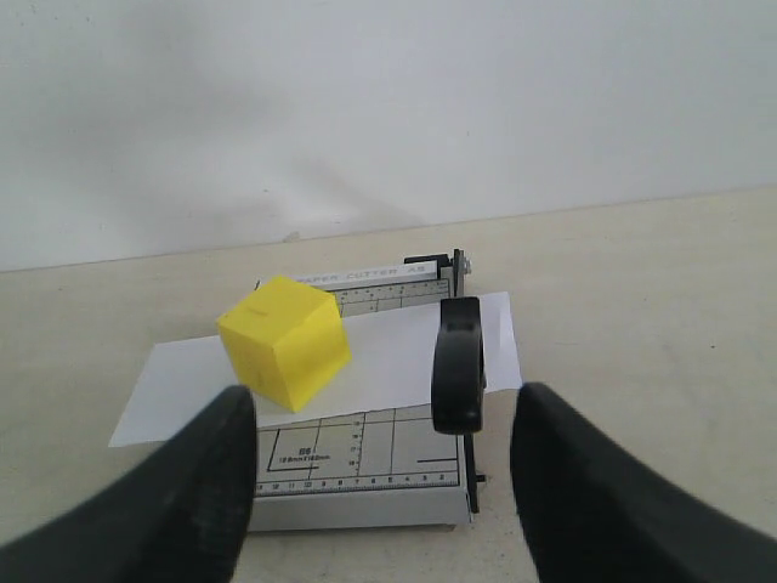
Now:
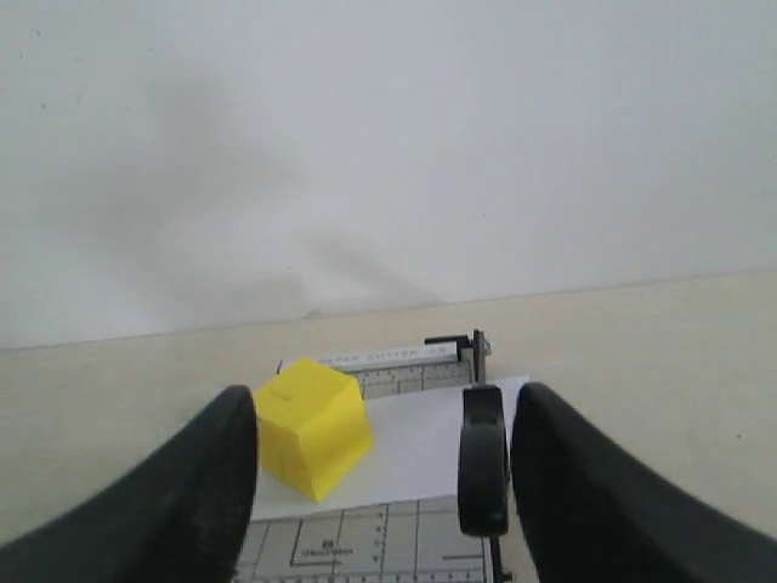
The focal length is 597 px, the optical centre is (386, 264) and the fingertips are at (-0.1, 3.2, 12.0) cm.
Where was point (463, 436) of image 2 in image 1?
[439, 342]
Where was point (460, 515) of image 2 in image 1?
[434, 416]
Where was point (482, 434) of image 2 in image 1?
[458, 339]
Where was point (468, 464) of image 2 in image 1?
[442, 367]
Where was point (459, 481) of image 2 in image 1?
[433, 383]
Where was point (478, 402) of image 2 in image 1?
[455, 310]
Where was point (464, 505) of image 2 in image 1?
[437, 405]
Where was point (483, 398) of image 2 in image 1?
[460, 306]
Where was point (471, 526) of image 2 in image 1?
[445, 425]
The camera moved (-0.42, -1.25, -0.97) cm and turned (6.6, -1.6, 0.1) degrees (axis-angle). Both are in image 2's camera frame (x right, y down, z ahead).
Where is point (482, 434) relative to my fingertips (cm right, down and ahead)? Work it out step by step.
In image 1: (458, 339)
Lens distortion: small
With the camera's turn undone = (458, 339) rotated by (-6.6, 1.6, -0.1) degrees = (477, 410)
Shift in y = 410 - 434 = -24 px
Pixels from centre = 410 - 264 = 146 px
Depth = (focal length * move down - pixels from centre * move ahead) / shift = (597 * (-1.25) - 146 * (-0.97)) / (-24) = (-746.25 - (-141.62)) / (-24) = -604.63 / (-24) = 25.2 cm
Right of the camera = (x - centre x) * depth / focal length = (482 - 386) * 25.2 / 597 = 4.1 cm
Down from the camera = (y - centre y) * depth / focal length = (434 - 264) * 25.2 / 597 = 7.2 cm
Offset = (right, down, depth) - fingertips = (4.1, 7.2, 25.2) - (-0.1, 3.2, 12.0) = (4.2, 4.0, 13.2) cm
Would closing now pinch that exact spot? no
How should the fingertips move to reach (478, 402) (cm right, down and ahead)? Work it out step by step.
In image 1: (455, 310)
Lens distortion: small
With the camera's turn undone = (455, 310) rotated by (-6.6, 1.6, -0.1) degrees = (473, 380)
Shift in y = 380 - 402 = -22 px
Pixels from centre = 380 - 264 = 116 px
Depth = (focal length * move down - pixels from centre * move ahead) / shift = (597 * (-1.25) - 116 * (-0.97)) / (-22) = (-746.25 - (-112.52)) / (-22) = -633.73 / (-22) = 28.8 cm
Right of the camera = (x - centre x) * depth / focal length = (478 - 386) * 28.8 / 597 = 4.4 cm
Down from the camera = (y - centre y) * depth / focal length = (402 - 264) * 28.8 / 597 = 6.7 cm
Offset = (right, down, depth) - fingertips = (4.4, 6.7, 28.8) - (-0.1, 3.2, 12.0) = (4.5, 3.5, 16.8) cm
Would closing now pinch that exact spot? no
